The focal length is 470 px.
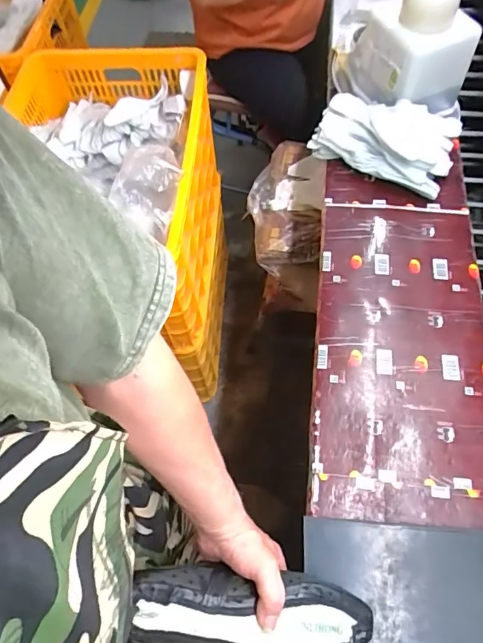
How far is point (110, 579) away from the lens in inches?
10.55

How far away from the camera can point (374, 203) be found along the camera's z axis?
2.763 feet

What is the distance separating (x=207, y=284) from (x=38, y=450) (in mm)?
1049

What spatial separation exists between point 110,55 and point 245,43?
0.44 meters

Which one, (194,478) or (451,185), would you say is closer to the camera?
(194,478)

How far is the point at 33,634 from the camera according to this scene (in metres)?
0.20

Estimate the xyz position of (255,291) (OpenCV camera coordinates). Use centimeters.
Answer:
(4.7, -10.1, 155.1)

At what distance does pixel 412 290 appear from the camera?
744 mm

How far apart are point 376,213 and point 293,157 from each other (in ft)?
1.43

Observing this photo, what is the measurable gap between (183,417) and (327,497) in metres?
0.28

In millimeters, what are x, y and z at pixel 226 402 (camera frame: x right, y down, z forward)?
(-48, 258, 1470)

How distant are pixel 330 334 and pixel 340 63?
0.70 metres

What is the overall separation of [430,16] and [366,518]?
84.4 centimetres

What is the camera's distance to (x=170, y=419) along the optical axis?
416 mm

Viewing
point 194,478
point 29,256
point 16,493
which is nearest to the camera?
point 16,493

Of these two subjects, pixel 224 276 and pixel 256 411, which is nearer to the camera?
pixel 256 411

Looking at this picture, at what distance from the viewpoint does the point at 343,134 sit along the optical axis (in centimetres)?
86.4

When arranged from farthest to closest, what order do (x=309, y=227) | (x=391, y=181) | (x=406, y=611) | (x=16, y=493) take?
(x=309, y=227), (x=391, y=181), (x=406, y=611), (x=16, y=493)

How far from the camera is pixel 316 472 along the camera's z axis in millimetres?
613

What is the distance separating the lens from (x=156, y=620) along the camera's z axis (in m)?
0.45

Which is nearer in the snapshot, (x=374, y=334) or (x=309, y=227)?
(x=374, y=334)

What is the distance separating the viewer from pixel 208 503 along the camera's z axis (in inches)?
18.67

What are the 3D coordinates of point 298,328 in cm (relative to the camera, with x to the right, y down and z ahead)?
(16.9, 2.1, 138.1)
